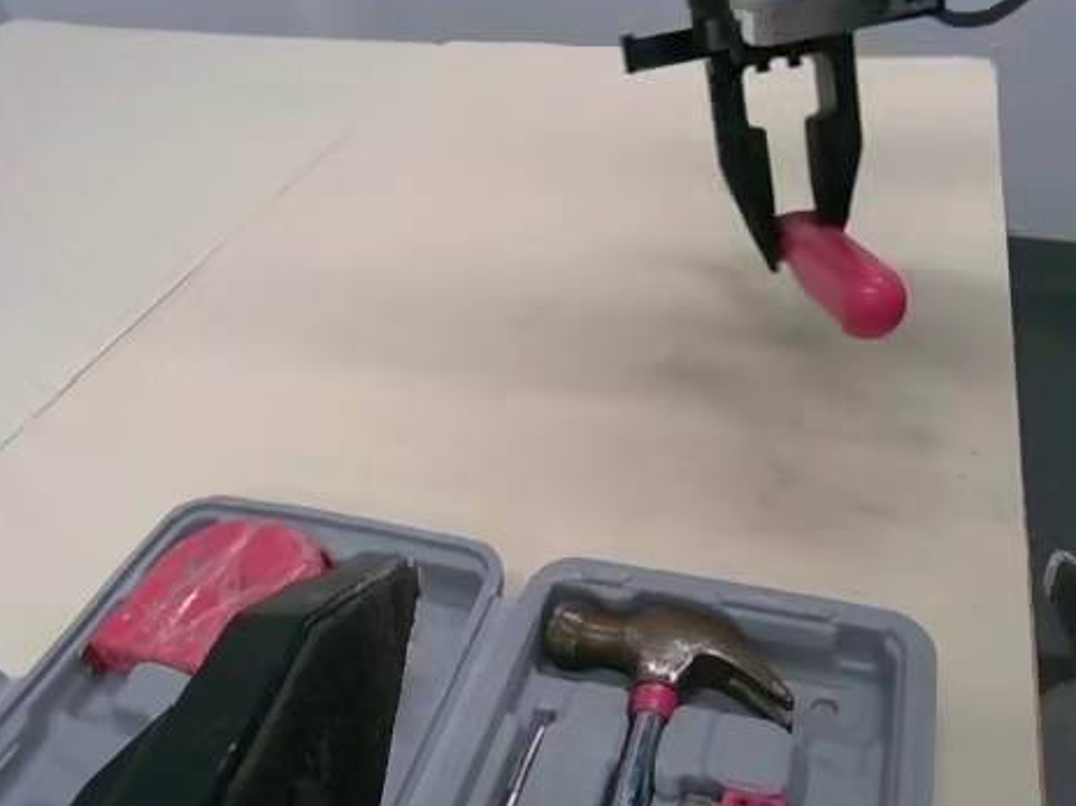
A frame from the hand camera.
> distance camera the screwdriver at 840,275
(Unit: centimeters) Round it. Write numbers in words.
thirty-one centimetres
